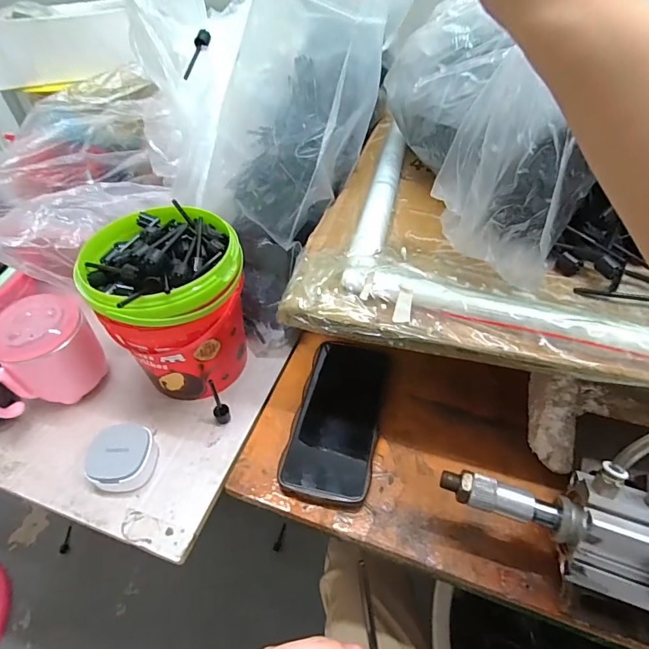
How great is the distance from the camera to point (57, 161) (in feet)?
1.667

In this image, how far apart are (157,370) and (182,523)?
0.136 meters

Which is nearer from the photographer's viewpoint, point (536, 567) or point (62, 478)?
point (536, 567)

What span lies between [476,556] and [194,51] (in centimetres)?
55.8

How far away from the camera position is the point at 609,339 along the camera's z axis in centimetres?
28.3

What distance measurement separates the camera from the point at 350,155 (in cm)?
44.1

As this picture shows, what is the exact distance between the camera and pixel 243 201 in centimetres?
48.9

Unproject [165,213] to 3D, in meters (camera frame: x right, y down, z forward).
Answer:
(-0.153, -0.107, 0.407)

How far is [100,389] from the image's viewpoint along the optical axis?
0.455 m

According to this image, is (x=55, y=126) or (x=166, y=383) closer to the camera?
(x=166, y=383)

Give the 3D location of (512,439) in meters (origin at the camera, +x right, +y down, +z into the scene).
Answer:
(0.174, 0.106, 0.391)

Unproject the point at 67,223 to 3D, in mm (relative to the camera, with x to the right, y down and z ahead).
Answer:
(-245, -96, 403)

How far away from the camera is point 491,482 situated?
29.6 cm

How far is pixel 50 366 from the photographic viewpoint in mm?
389

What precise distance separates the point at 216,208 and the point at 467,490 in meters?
0.374

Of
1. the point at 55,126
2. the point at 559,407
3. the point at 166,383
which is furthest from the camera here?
the point at 55,126

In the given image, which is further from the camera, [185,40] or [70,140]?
[70,140]

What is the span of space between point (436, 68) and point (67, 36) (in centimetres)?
60.4

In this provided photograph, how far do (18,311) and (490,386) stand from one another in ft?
1.510

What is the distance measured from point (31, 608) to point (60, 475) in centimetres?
83.5

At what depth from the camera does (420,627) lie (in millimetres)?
454

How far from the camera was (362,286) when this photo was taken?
1.085 feet

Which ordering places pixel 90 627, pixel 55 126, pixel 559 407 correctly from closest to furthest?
1. pixel 559 407
2. pixel 55 126
3. pixel 90 627
